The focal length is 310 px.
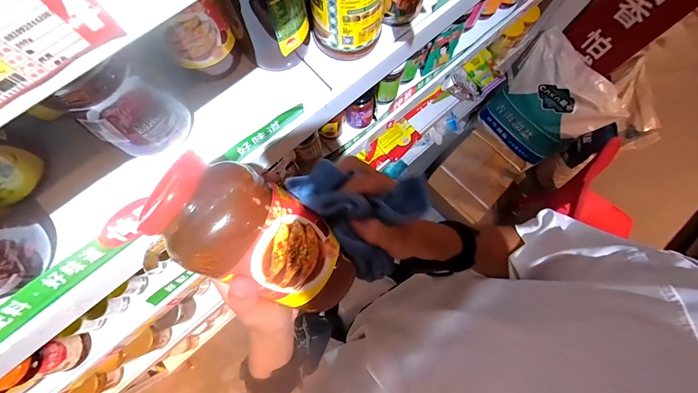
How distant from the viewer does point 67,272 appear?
1.031 feet

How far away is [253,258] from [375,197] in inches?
4.52

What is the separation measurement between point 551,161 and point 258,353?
1.397m

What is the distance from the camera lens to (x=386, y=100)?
61.6cm

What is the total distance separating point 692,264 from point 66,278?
0.559 meters

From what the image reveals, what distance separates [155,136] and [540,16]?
1203mm

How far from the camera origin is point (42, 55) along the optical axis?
0.481 feet

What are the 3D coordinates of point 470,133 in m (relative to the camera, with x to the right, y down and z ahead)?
(0.525, -0.275, 1.330)

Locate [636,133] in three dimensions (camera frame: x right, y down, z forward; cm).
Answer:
(101.5, -22.2, 108.3)

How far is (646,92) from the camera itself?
3.473ft

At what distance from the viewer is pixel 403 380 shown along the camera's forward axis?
28.5 cm

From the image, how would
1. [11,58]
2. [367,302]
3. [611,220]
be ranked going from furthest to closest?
1. [611,220]
2. [367,302]
3. [11,58]

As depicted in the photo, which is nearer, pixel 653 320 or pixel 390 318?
pixel 653 320

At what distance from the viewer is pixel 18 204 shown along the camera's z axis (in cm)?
33.3

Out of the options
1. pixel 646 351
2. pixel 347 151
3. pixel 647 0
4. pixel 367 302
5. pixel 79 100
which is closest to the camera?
pixel 646 351

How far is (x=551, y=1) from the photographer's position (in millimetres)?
986

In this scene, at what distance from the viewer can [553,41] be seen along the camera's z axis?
3.514 ft

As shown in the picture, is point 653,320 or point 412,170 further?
point 412,170

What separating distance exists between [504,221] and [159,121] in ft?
4.783

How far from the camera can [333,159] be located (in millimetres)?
616

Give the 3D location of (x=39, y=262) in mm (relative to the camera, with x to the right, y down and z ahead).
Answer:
(-314, 67, 311)

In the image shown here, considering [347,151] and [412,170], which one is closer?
[347,151]

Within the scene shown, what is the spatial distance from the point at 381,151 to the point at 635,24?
2.709 ft
